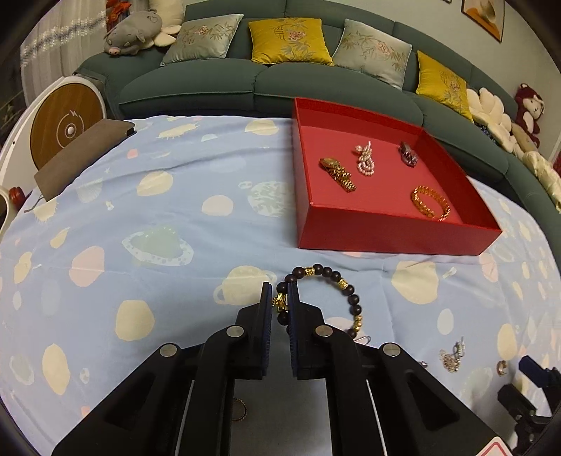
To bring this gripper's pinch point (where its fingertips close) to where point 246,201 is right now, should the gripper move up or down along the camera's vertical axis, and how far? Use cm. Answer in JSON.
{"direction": "up", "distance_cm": 6.7}

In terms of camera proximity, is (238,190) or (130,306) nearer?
(130,306)

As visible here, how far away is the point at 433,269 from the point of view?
16.9 cm

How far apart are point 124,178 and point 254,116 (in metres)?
0.738

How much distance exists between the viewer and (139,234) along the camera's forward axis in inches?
6.55

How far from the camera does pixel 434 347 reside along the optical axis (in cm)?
12.7

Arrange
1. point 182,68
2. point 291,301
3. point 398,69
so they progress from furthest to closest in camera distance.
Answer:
1. point 398,69
2. point 182,68
3. point 291,301

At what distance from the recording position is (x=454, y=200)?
0.783ft

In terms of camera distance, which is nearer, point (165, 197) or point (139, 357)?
point (139, 357)

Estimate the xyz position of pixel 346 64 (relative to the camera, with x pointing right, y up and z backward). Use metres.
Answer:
(0.344, 0.913, -0.857)

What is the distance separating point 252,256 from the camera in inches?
6.55

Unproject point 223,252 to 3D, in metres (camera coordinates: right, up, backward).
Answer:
(-0.046, -0.013, -0.166)

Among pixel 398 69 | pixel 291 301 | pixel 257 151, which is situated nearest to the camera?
pixel 291 301

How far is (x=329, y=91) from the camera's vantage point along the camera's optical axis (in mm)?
669

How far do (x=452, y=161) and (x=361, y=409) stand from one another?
1.122ft

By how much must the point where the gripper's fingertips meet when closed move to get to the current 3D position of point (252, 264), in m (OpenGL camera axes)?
(-0.022, 0.013, -0.031)

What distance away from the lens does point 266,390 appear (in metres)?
0.109

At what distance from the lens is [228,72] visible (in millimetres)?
679

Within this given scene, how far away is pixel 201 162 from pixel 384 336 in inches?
10.06

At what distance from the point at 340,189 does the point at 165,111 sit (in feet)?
3.052

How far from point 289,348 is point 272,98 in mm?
828

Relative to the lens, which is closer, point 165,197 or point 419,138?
point 165,197

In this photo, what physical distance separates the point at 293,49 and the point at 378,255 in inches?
44.33

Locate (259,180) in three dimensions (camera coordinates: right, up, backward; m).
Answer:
(-0.023, 0.059, -0.223)

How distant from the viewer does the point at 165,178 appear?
0.705 ft

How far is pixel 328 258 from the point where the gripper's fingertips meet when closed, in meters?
0.056

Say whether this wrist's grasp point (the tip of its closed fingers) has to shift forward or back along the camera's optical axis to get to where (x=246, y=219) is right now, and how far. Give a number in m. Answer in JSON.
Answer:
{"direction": "forward", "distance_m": 0.059}
